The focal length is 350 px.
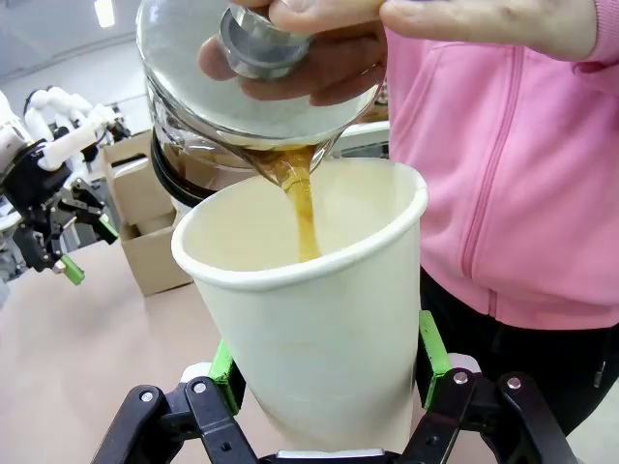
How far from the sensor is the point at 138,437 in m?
0.08

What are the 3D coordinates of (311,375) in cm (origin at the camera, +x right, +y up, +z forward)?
(0.1, -3.5, 8.8)

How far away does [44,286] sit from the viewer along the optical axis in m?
0.57

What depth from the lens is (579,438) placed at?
2.761 feet

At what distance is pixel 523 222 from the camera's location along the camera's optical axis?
212 millimetres

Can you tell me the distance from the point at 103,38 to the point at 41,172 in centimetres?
605.5

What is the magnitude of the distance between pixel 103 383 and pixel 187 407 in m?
0.32

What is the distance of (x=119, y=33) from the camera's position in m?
4.49

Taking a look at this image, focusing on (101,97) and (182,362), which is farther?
(101,97)

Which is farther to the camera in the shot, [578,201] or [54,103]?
[54,103]

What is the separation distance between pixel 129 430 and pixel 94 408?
0.30m

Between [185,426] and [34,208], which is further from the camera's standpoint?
[34,208]

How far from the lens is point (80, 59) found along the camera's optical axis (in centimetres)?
454.3

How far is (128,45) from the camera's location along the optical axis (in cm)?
479.4

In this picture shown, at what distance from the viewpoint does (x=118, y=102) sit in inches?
200.96

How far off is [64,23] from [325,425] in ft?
19.24

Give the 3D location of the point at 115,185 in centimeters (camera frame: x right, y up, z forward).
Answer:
(-30.1, 8.5, 48.8)

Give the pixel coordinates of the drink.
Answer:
(307, 207)
